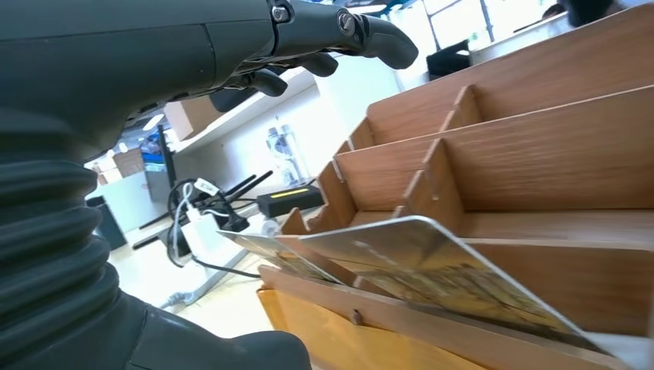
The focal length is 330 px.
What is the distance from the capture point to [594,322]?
3.90 inches

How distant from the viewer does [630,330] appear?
9.2 centimetres

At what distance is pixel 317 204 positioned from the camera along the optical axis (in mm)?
552

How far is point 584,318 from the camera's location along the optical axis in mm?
101
